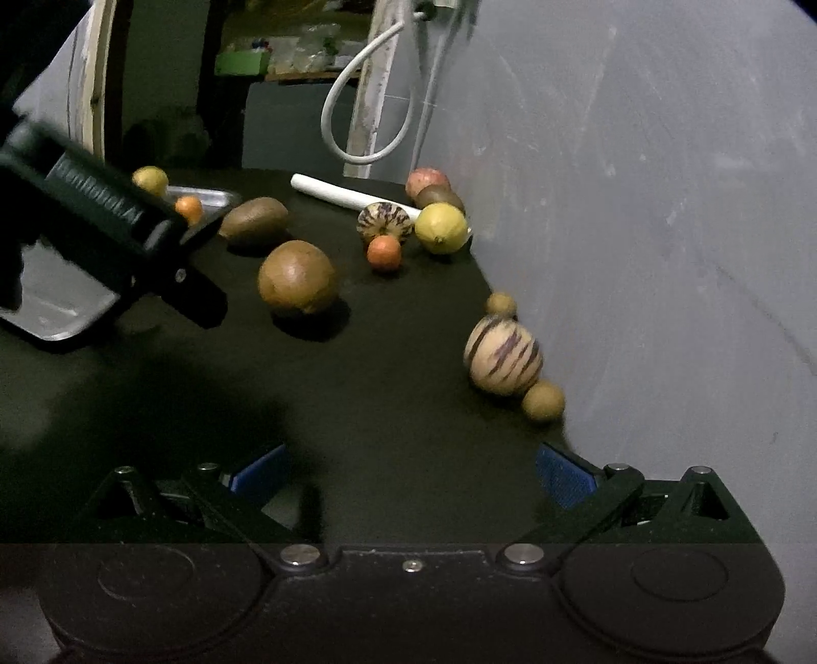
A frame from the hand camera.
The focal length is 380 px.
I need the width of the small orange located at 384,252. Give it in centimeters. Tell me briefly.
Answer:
3.0 cm, roughly.
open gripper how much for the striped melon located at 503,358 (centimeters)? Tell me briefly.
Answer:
4.8 cm
